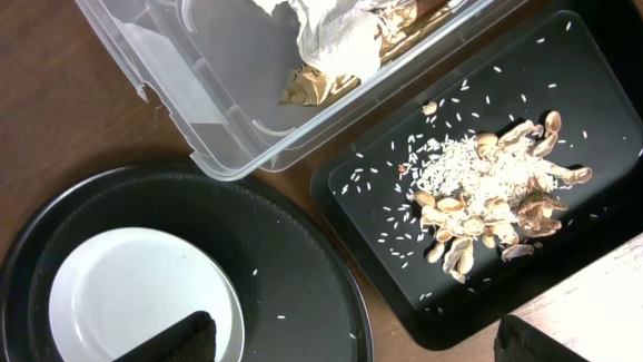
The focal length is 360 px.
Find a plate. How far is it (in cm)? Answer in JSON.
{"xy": [137, 279], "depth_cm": 34.2}
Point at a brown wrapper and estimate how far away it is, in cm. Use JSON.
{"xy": [412, 20], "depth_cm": 27.3}
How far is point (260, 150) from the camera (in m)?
0.314
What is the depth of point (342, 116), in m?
0.310
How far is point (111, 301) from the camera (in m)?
0.348
